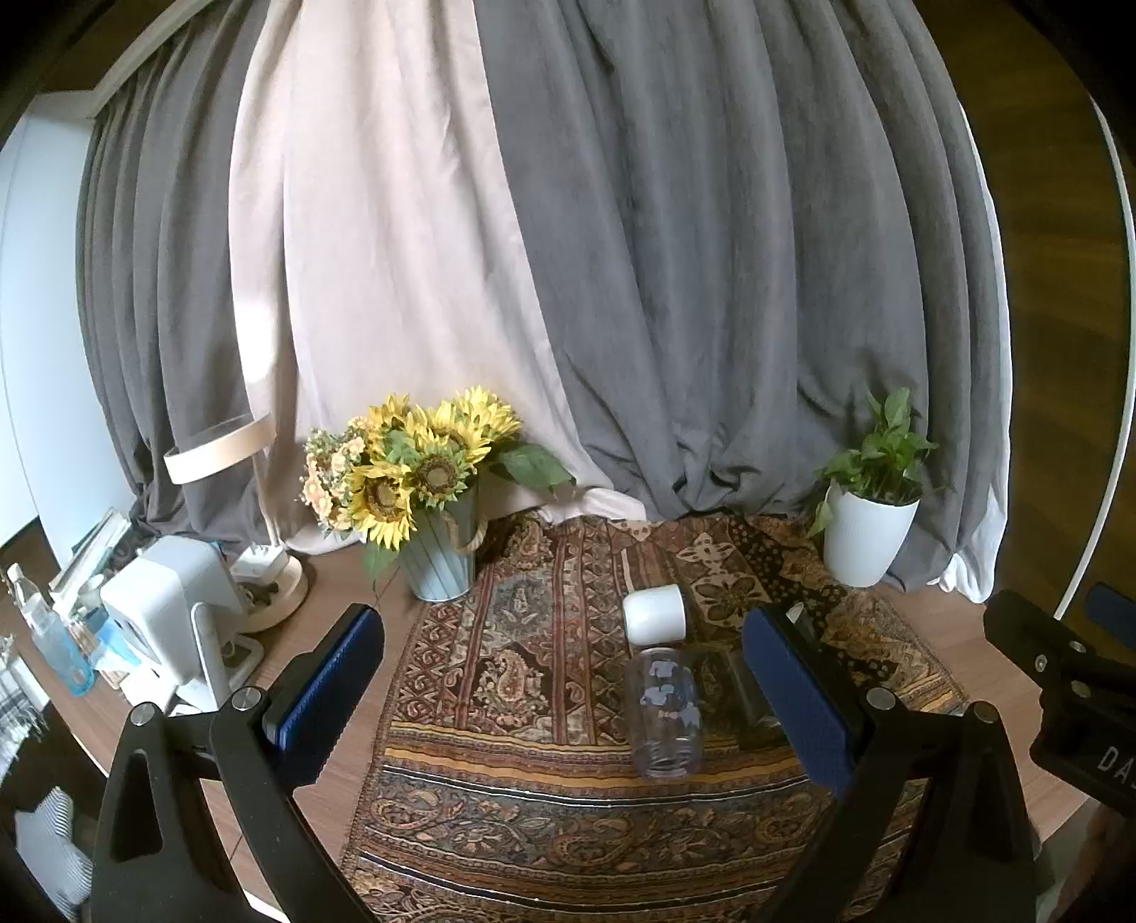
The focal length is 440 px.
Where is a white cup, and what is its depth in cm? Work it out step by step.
Location: (654, 614)
Edges: (624, 621), (686, 612)
Span in the image = √((686 − 624)² + (621 − 612)²) = 63 px
Real span ≈ 6.9 cm
Distance = focal length × real span ÷ span in the image = 440 × 6.9 ÷ 63 = 48.2 cm
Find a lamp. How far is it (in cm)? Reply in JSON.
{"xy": [225, 451], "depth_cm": 41.2}
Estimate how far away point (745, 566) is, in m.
0.602
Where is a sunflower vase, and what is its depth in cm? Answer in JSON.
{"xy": [437, 547], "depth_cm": 52.6}
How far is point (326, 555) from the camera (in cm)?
69.2
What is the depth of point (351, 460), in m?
0.423
